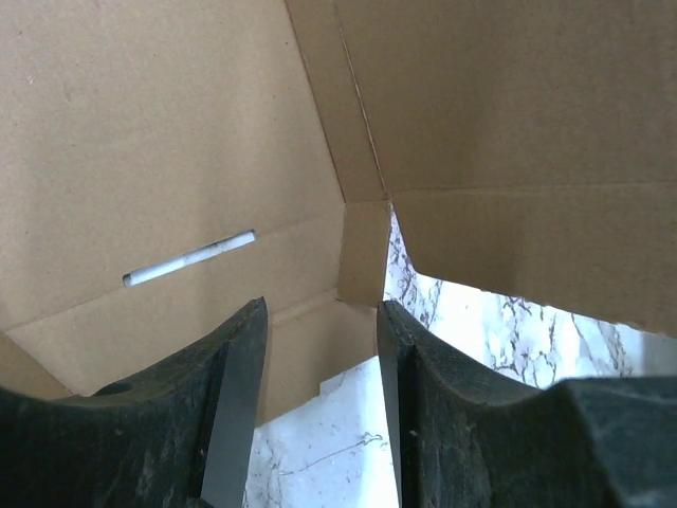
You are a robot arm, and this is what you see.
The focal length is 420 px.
the point at (58, 157) depth estimate ... 0.14 metres
the point at (174, 422) distance from lens ... 0.06 metres
the point at (401, 465) distance from lens ... 0.10 metres
